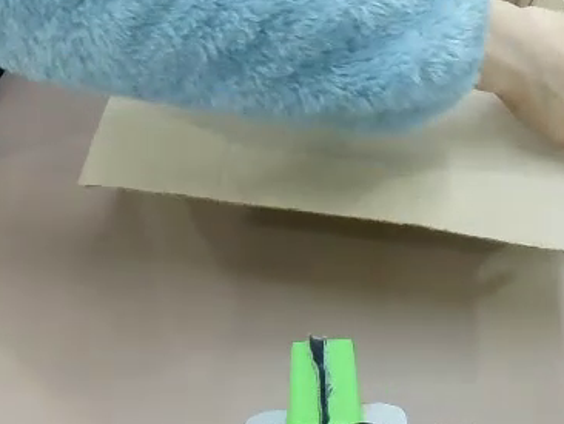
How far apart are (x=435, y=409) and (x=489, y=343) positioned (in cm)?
6.5

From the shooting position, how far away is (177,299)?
1.260 ft

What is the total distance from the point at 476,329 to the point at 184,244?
0.732 ft

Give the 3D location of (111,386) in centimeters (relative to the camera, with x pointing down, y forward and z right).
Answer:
(11.5, 34.6, -11.3)

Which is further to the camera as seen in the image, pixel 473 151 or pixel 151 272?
pixel 151 272

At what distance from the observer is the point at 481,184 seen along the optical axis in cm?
31.4

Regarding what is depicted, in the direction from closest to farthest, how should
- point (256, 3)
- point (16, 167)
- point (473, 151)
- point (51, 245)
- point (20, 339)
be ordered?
point (256, 3) < point (473, 151) < point (20, 339) < point (51, 245) < point (16, 167)

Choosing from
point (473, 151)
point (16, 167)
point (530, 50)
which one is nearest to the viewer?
point (530, 50)

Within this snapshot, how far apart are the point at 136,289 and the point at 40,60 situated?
192mm

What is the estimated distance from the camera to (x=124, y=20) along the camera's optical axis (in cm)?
22.3

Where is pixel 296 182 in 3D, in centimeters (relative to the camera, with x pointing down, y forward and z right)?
(-1.7, 31.5, 0.8)

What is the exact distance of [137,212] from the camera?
1.393 feet

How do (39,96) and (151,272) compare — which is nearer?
(151,272)

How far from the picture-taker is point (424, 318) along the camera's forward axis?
0.382 m

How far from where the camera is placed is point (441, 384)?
1.164 feet

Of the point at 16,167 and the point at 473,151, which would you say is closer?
the point at 473,151

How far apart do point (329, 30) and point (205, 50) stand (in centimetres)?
5.3

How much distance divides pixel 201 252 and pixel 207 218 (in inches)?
1.17

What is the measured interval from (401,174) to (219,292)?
0.507ft

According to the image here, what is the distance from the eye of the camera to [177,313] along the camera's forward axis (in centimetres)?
37.8

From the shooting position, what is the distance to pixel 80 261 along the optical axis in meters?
0.397

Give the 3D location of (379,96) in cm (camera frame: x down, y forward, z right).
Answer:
(-5.1, 24.0, 4.3)

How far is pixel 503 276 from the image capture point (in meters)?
0.403
